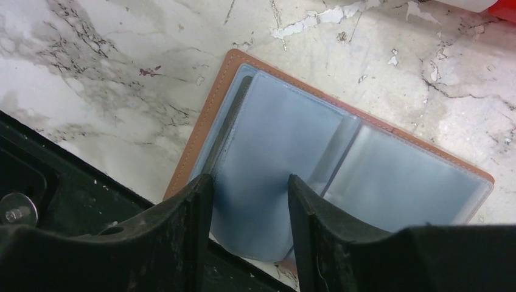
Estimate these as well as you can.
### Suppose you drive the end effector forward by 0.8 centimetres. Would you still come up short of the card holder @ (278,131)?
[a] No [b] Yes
b

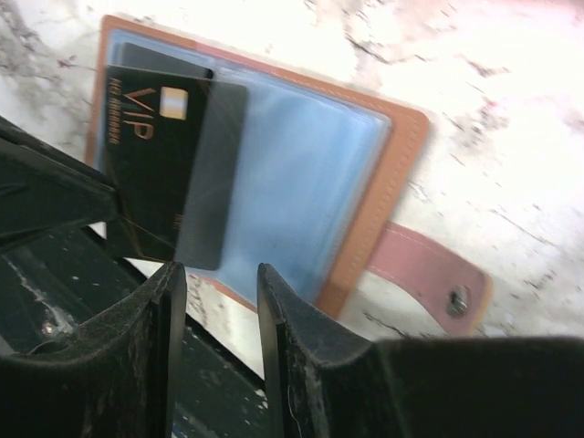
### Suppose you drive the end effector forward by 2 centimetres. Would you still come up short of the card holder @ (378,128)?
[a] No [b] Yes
b

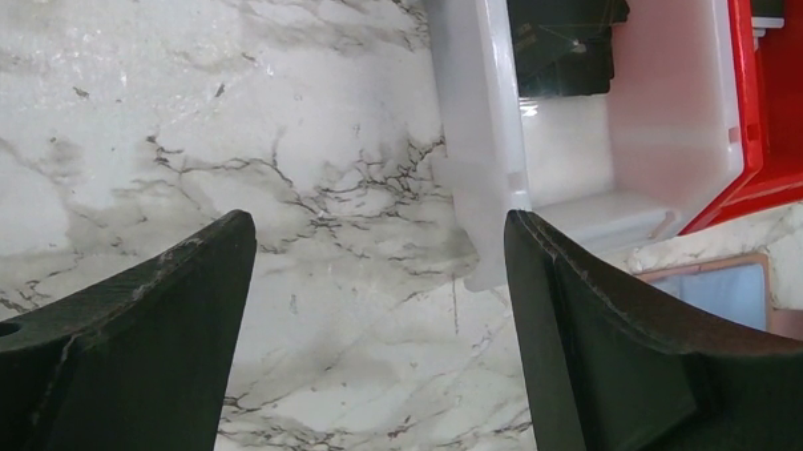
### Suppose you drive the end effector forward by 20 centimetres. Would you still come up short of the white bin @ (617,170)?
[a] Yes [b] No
b

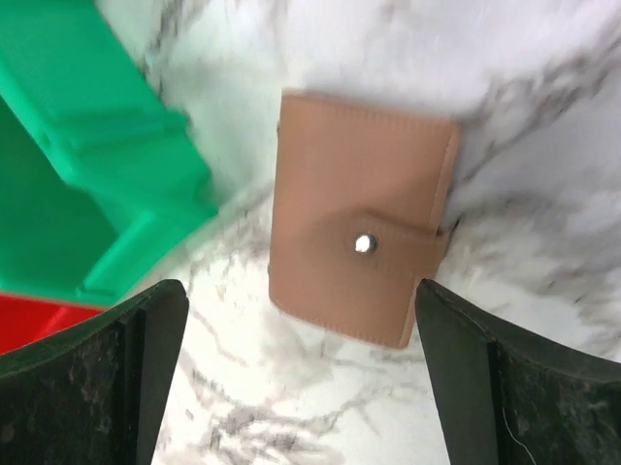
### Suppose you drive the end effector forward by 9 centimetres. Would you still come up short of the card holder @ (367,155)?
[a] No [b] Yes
a

